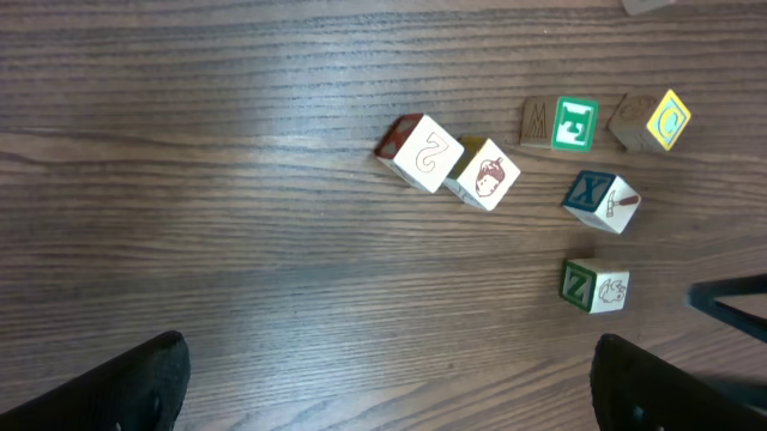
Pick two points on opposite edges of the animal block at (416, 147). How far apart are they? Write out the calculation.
Actual size ~ 3.8 cm
Opposite edges: (393, 129), (449, 173)
Apparent size = sqrt((449 - 393)**2 + (173 - 129)**2) = 71 px
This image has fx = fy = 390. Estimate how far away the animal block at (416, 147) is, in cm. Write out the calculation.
Depth = focal length * actual size / apparent size = 390 * 3.8 / 71 = 20.9 cm
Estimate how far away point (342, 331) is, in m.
0.240
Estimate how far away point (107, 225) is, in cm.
18.7
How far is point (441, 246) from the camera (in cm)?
25.1
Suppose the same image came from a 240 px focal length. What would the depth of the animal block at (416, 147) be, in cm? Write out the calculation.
Depth = focal length * actual size / apparent size = 240 * 3.8 / 71 = 12.8 cm
